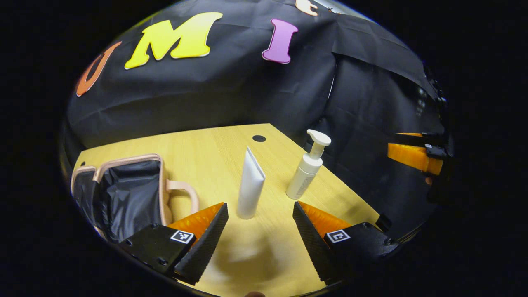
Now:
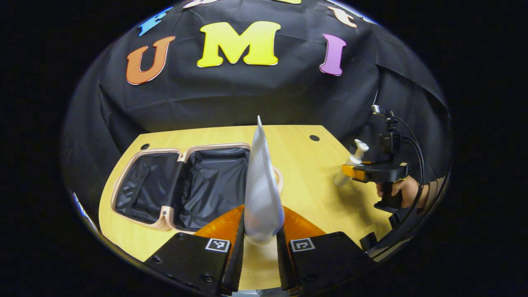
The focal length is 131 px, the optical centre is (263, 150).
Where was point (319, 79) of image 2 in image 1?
[260, 68]
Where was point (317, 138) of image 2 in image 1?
[262, 138]
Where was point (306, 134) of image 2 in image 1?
[249, 135]
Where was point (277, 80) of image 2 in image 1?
[206, 73]
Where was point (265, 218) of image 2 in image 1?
moved
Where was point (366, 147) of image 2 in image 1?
[327, 140]
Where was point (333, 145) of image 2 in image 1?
[283, 145]
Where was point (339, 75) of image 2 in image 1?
[286, 63]
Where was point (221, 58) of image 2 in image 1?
[147, 56]
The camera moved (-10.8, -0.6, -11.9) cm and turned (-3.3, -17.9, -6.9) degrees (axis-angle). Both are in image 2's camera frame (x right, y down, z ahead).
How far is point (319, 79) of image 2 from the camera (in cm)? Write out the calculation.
In image 1: (260, 68)
Lens distortion: too large to triangulate
Depth ≈ 51.9 cm
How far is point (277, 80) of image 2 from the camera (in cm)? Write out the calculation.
In image 1: (206, 73)
Lens distortion: too large to triangulate
Depth ≈ 50.5 cm
